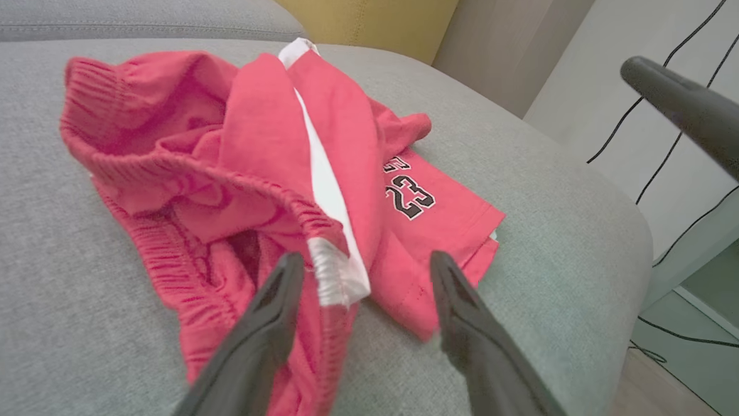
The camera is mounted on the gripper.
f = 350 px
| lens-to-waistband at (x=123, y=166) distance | 5.3 inches |
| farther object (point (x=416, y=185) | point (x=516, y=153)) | point (x=516, y=153) |
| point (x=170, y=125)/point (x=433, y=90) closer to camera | point (x=170, y=125) |
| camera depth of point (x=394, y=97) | 16.0 inches |
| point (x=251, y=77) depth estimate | 7.3 inches |
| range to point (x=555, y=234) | 11.9 inches |
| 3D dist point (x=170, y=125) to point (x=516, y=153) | 14.1 inches |
